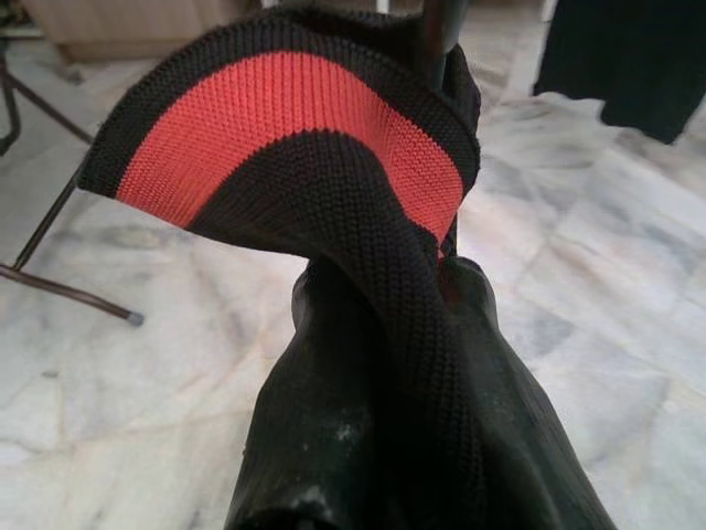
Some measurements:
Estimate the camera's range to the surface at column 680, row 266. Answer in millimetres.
898 mm or so.
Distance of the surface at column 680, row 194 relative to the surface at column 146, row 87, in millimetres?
Roughly 1235 mm in a straight line.
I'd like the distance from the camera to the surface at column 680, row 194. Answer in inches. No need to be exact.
Approximately 40 in.
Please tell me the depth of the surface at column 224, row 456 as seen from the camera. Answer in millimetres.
Close to 734 mm.
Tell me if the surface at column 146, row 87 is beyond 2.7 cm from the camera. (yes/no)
yes
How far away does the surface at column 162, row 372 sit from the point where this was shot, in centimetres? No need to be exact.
About 82 cm.
